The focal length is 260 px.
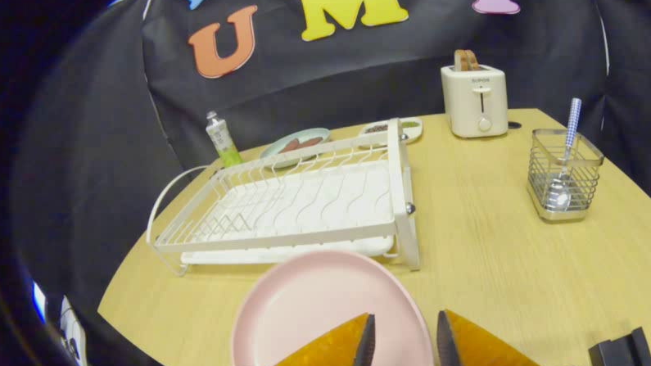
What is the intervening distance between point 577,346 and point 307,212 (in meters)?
0.389

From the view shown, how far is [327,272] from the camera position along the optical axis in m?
0.240

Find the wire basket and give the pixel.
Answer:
(563, 187)

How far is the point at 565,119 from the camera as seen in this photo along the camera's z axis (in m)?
0.597

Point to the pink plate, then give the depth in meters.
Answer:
(311,314), 0.219 meters

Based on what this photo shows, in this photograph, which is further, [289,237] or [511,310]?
[289,237]

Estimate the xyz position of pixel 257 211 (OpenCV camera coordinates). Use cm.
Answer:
(-12.4, 5.4, 45.9)

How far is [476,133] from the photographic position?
474 mm

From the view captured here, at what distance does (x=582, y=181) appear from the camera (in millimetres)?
188

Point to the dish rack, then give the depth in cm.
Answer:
(288,207), 43.6 cm

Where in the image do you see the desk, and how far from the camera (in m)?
(499, 255), 0.219 m

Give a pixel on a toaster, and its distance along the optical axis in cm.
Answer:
(474, 101), 43.5 cm

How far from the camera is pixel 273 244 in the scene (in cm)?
26.1

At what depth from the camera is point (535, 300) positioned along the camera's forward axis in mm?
151

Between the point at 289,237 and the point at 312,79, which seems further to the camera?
the point at 312,79

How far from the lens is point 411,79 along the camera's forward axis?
2.361ft

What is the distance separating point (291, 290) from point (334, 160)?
13.96 inches

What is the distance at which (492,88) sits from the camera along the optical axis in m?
0.400

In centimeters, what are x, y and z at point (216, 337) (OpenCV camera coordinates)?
(-14.7, 18.9, 23.5)

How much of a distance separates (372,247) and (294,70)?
0.753 meters

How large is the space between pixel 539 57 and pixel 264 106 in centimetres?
92.7

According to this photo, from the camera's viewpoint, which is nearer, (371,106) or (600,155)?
(600,155)
